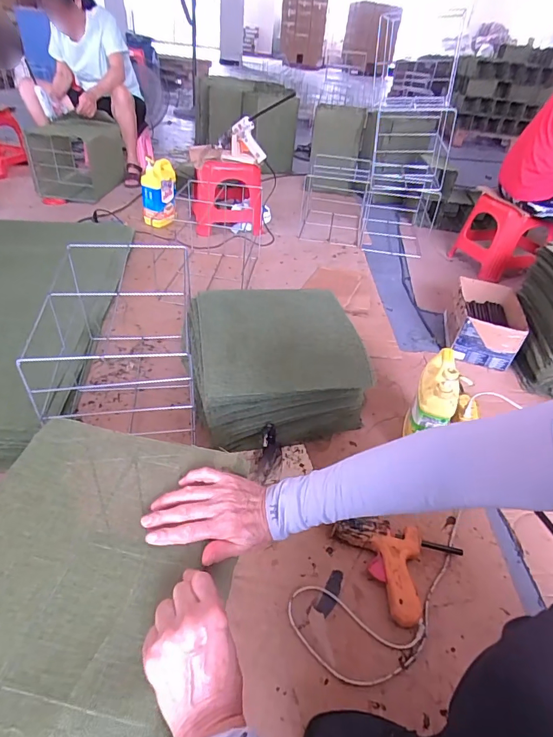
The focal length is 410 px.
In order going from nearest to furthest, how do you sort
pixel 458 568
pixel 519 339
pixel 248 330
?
1. pixel 458 568
2. pixel 248 330
3. pixel 519 339

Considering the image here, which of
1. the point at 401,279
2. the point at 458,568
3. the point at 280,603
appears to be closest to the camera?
the point at 280,603

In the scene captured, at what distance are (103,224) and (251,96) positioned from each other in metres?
1.313

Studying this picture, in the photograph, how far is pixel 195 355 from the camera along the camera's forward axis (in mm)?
879

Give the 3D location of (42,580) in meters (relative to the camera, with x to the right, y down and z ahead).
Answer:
(-0.227, 0.205, 0.399)

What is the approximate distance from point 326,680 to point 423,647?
6.18 inches

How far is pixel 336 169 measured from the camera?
1794 millimetres

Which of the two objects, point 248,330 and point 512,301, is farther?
point 512,301

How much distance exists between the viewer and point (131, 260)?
1.394 m

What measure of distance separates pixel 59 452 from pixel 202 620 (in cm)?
28.5

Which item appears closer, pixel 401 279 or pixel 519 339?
pixel 519 339

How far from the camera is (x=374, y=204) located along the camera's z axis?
6.573 ft

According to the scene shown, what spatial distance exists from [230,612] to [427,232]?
186.8 centimetres

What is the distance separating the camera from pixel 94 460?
507mm

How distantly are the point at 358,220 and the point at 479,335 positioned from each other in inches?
43.04

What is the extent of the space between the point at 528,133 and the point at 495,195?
0.215 meters

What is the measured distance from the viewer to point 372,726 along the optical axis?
0.525 m

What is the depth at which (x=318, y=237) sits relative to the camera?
6.006 ft

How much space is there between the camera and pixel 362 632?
2.067 ft

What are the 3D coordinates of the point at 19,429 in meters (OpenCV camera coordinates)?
(-0.499, 0.119, 0.799)

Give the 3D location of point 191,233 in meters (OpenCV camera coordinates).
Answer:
(-0.342, -0.546, 1.662)

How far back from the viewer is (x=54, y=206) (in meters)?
1.823

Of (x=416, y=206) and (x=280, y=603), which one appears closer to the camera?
(x=280, y=603)
